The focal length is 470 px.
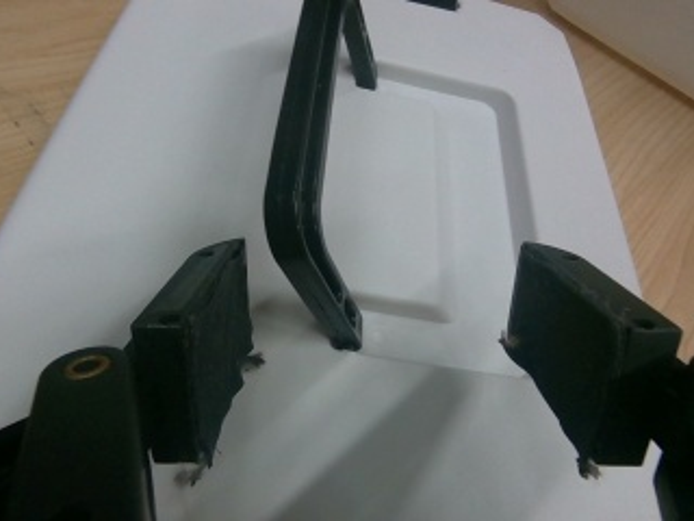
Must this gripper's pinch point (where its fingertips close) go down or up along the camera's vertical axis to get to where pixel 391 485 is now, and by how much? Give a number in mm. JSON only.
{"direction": "down", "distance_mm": 40}

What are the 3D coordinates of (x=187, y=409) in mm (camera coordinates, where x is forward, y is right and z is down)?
(68, -23, 22)

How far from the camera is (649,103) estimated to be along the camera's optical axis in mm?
244

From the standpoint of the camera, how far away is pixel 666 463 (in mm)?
66

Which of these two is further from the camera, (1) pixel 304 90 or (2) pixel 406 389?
(2) pixel 406 389

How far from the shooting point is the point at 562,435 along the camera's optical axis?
0.095 meters

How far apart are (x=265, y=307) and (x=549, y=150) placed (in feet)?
0.394

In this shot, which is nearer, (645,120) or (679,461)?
(679,461)

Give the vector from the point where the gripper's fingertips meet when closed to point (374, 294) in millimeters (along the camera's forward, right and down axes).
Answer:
(9, 0, 1)

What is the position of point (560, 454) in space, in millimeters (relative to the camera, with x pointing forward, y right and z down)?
(93, 42, 38)

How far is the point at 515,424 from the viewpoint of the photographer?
0.094m

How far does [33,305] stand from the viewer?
104 mm

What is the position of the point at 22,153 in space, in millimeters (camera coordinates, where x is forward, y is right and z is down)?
(152, -107, -35)

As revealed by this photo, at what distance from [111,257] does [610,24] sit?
268 mm

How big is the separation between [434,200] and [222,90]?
0.076 metres

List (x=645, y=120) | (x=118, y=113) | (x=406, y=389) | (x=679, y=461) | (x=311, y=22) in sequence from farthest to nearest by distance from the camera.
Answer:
(x=645, y=120)
(x=118, y=113)
(x=406, y=389)
(x=311, y=22)
(x=679, y=461)

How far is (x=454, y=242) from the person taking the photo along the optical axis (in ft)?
0.455

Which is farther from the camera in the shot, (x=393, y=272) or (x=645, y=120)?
(x=645, y=120)

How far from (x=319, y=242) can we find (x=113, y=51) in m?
0.115

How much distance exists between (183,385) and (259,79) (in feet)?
0.387

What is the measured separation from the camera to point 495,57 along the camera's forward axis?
18.6 cm

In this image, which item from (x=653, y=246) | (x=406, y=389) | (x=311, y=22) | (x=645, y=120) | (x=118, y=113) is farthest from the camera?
(x=645, y=120)

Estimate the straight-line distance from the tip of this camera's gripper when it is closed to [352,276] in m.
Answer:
0.013

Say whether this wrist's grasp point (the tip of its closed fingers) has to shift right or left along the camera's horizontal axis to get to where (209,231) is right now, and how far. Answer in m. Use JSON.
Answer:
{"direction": "left", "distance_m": 0.039}

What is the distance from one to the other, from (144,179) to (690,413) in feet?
0.416

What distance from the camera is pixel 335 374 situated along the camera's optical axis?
0.110 metres

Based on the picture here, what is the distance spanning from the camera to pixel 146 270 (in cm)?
10.0
